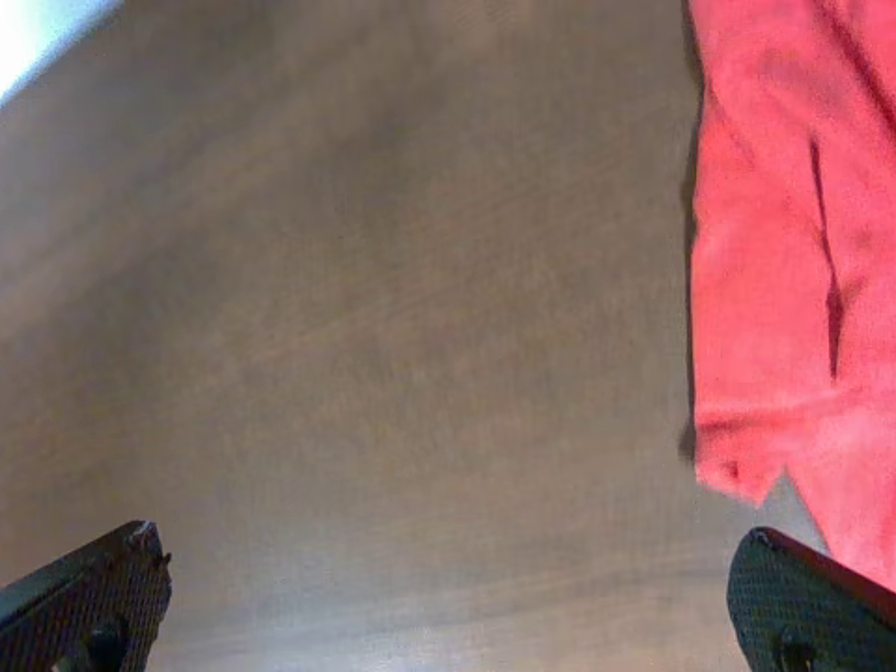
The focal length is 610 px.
### How far does the hand have to reach forward to get level with the fabric near <870, 286>?
14.6 cm

### Is the fabric near <870, 286> left or right of the robot hand?
right

